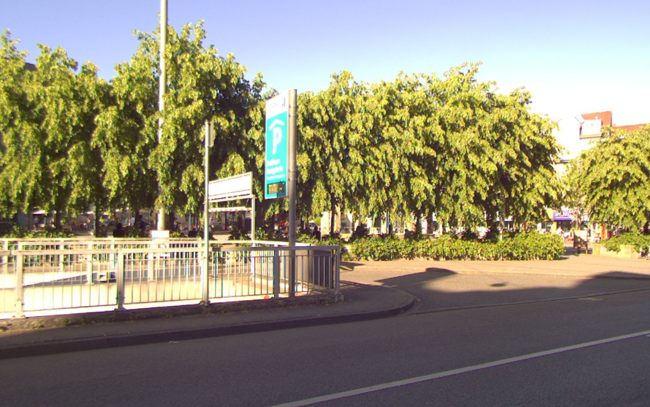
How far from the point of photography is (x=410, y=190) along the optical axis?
20.8 meters

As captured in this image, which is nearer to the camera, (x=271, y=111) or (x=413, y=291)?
(x=271, y=111)

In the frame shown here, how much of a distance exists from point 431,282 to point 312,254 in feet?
14.2

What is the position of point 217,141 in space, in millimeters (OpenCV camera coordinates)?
(-3869, -2132, 17183)

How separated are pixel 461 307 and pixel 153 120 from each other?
505 inches

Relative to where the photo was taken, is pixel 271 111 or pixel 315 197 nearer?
pixel 271 111

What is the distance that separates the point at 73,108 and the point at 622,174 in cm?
2500

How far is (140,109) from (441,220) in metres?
12.4

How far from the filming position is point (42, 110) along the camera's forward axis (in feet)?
50.3

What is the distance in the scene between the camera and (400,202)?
19.7 meters

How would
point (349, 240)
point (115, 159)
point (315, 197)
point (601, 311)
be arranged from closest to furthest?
point (601, 311) → point (115, 159) → point (315, 197) → point (349, 240)

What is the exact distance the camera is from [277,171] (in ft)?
31.1

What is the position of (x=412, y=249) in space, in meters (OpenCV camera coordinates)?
(3.65, 1.87, 20.16)

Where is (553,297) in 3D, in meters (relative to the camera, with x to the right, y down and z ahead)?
(5.22, 2.08, 10.97)

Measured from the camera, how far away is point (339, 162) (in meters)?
18.6

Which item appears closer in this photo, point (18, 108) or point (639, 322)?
point (639, 322)

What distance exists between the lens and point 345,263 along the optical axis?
17246mm

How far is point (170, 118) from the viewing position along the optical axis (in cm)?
1568

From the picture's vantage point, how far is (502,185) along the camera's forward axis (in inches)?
871

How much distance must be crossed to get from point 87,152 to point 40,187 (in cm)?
195

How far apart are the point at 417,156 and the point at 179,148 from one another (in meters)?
9.31

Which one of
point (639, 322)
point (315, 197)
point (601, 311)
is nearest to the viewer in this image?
point (639, 322)

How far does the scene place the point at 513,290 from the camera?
11.9 metres
